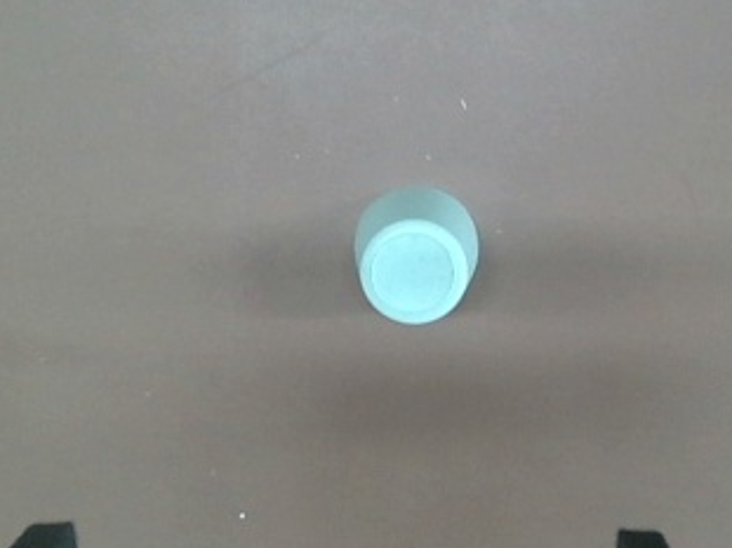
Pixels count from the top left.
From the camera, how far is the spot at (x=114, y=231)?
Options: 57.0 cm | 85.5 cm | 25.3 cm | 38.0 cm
57.0 cm
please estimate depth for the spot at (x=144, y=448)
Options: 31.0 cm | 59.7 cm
59.7 cm
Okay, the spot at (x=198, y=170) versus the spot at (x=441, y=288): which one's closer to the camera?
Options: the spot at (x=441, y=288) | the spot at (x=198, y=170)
the spot at (x=441, y=288)
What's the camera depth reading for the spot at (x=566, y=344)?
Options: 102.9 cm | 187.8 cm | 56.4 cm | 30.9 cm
56.4 cm
